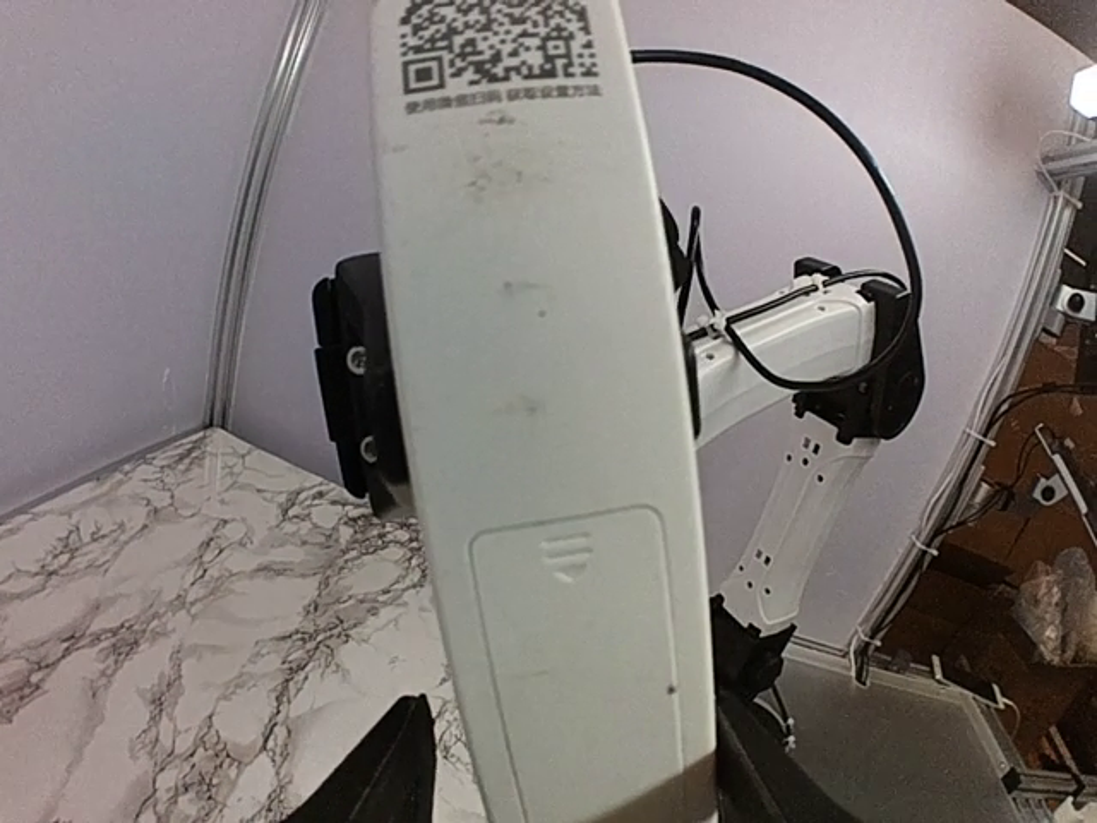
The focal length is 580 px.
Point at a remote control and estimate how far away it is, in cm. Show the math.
Location: (549, 429)
Endpoints: (404, 426), (688, 395)
Span in pixels = √((688 − 404)² + (426 − 395)²) = 286 px
Physical span ≈ 3.3 cm
Depth = focal length × physical span / span in pixels = 580 × 3.3 / 286 = 6.7 cm
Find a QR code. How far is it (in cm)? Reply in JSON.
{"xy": [497, 43], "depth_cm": 6.1}
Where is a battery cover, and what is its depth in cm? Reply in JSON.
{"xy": [575, 635], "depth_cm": 6.6}
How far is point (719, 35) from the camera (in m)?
0.56
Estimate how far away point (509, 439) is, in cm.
6.3
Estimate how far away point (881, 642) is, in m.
0.70
